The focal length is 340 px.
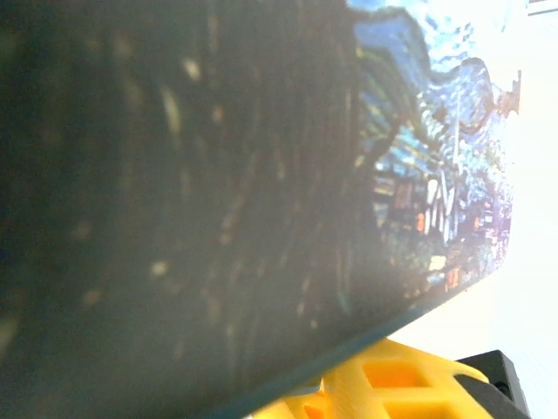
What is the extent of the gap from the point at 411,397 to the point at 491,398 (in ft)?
0.042

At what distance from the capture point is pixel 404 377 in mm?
69

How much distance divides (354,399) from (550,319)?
0.628 metres

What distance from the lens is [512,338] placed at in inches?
21.18

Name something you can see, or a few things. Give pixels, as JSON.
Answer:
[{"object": "tin", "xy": [262, 175]}]

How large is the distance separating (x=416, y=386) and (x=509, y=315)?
24.05 inches

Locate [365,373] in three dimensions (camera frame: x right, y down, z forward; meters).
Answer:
(0.018, 0.032, 0.066)

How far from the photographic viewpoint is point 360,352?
0.069 metres

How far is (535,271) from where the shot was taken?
1.749 ft

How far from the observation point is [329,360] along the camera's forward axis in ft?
0.206

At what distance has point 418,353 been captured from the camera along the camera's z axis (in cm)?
7.1

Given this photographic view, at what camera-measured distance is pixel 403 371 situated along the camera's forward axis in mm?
68

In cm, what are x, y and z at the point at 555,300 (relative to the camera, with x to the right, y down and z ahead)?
(42.8, 13.7, 51.4)

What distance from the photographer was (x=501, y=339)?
545 millimetres
